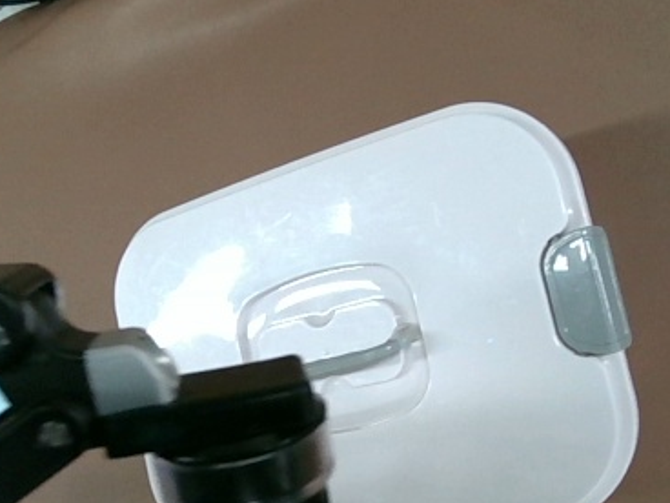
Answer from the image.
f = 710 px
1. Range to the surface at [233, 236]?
The camera sees the surface at [233, 236] at a depth of 46.0 centimeters.
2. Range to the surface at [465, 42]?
The camera sees the surface at [465, 42] at a depth of 55.2 centimeters.
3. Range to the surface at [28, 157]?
The camera sees the surface at [28, 157] at a depth of 76.8 centimeters.
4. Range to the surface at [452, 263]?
The camera sees the surface at [452, 263] at a depth of 39.4 centimeters.
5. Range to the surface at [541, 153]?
The camera sees the surface at [541, 153] at a depth of 37.3 centimeters.
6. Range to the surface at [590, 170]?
The camera sees the surface at [590, 170] at a depth of 50.6 centimeters.
